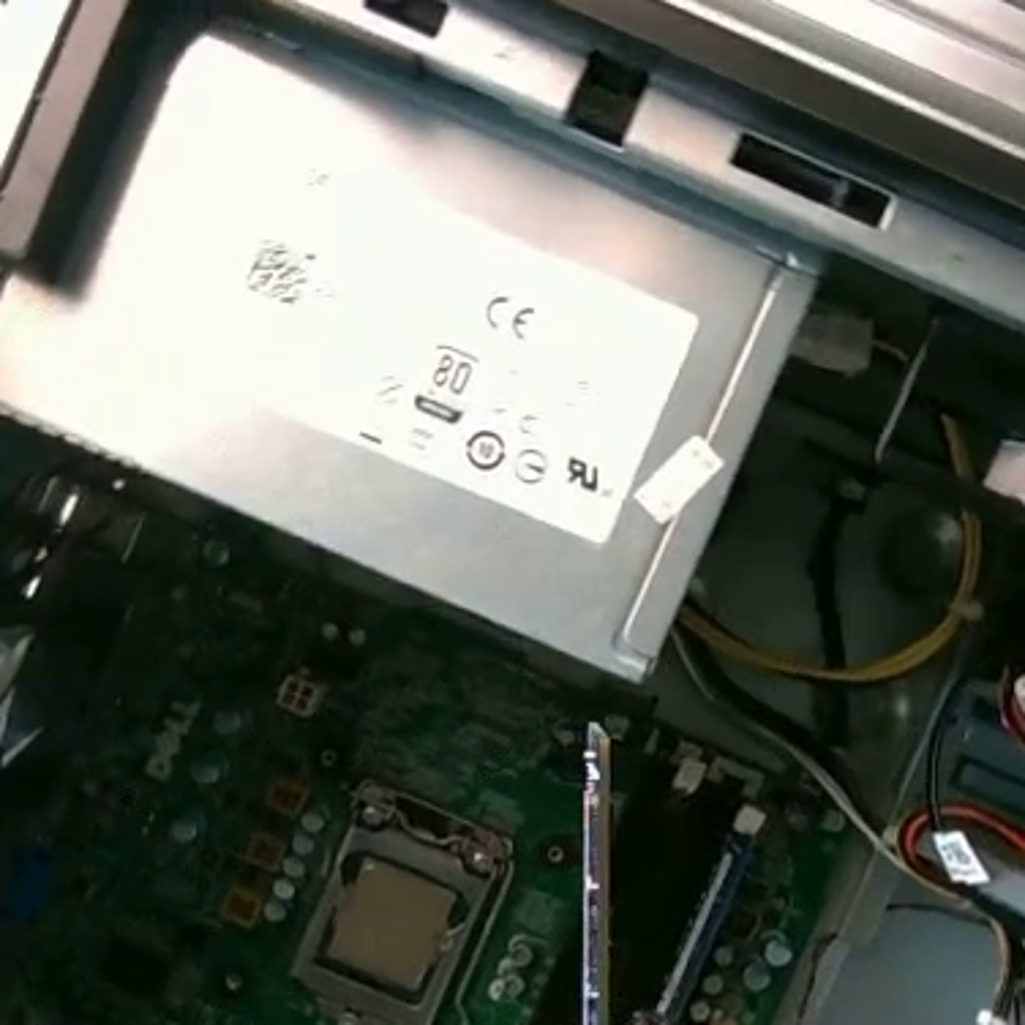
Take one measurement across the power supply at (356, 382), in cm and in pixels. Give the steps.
True size ≈ 7.5 cm
Endpoints: (292, 534), (466, 128)
Size in pixels = √((466 - 292)² + (534 - 128)²) = 442 px
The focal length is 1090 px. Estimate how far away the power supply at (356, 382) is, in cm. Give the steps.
Distance from the camera = focal length · true size / size in pixels = 1090 · 7.5 / 442 = 18.5 cm
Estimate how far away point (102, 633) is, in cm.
28.1
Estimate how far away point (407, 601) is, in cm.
32.8
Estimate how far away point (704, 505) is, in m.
0.18
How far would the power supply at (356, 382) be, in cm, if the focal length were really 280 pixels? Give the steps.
Distance from the camera = focal length · true size / size in pixels = 280 · 7.5 / 442 = 4.8 cm
